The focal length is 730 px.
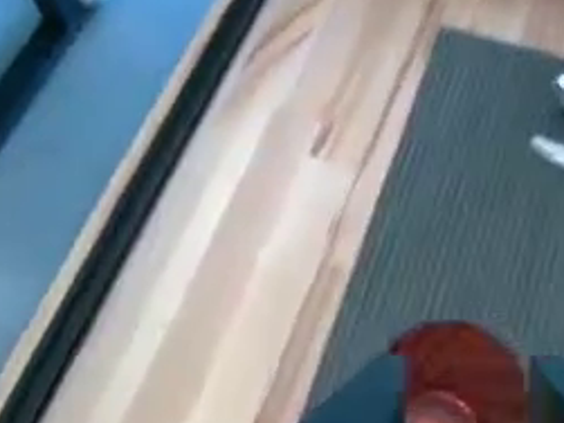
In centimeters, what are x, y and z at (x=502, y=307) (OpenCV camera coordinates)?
(16.5, 7.1, 52.5)

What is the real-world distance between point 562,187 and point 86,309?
1.241ft

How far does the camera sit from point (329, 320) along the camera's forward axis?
21.15 inches

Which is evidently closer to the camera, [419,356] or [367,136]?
[419,356]

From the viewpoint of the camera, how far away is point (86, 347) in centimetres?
54.8

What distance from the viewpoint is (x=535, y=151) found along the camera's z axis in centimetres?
58.5

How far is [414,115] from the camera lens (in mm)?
615

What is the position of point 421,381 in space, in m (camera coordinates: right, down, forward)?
(0.098, 0.119, 0.496)

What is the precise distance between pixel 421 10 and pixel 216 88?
20.1 centimetres

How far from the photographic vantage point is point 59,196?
1466 mm

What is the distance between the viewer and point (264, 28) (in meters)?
0.676

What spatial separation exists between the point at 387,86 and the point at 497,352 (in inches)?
10.06

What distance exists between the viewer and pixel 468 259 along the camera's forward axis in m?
0.546

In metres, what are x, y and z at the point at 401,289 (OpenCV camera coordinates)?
(0.091, 0.059, 0.542)

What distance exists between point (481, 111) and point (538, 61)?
0.076 meters

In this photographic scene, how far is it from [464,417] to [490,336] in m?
0.064

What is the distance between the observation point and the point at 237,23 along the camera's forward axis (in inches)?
26.54

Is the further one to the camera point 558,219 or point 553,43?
point 553,43

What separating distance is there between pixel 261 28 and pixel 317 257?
23.3cm

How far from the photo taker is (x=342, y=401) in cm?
8.3

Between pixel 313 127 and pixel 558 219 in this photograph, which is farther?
pixel 313 127
